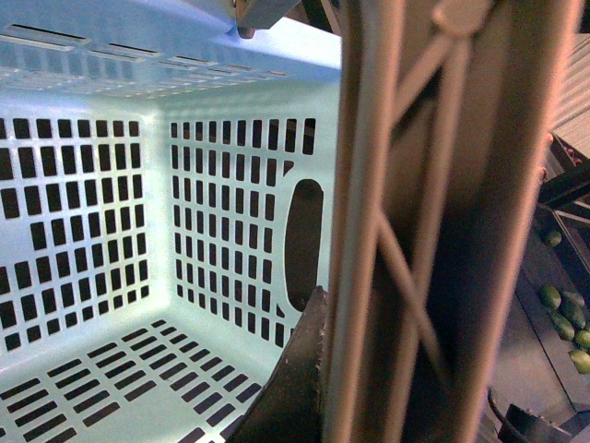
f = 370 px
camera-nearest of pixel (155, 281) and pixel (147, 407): pixel (147, 407)
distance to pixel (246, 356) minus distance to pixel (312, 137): 7.8 cm
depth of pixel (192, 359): 31.1 cm
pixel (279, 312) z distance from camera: 29.2 cm
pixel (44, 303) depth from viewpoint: 28.7 cm
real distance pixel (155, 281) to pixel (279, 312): 14.3 cm
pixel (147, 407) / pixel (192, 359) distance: 5.5 cm
